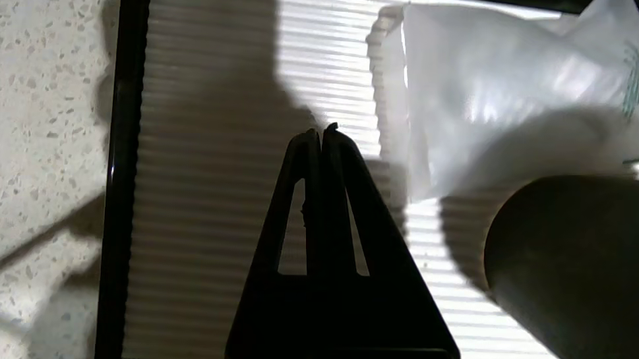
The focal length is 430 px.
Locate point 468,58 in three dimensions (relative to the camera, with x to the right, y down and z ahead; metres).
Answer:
(0.048, -0.039, 0.142)

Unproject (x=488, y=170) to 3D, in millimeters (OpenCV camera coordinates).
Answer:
(59, -3, 155)

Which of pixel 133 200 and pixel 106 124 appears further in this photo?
pixel 106 124

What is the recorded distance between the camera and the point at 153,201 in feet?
0.48

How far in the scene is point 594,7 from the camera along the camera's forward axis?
153 millimetres

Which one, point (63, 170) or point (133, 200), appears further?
point (63, 170)

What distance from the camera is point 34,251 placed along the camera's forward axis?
0.20 metres

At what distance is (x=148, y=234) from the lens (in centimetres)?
14.7

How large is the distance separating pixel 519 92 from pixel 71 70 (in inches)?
7.56

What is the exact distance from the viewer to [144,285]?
14.9cm

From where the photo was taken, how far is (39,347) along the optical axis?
208 millimetres

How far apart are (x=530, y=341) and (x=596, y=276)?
0.07 m

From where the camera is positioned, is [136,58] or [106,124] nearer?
[136,58]

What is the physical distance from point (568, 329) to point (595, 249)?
25 millimetres

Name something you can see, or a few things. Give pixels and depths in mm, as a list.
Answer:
- ribbed white top panel (206, 186): 148 mm

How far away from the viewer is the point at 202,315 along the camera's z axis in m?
0.15

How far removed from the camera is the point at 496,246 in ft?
0.52

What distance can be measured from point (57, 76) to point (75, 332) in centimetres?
12.9
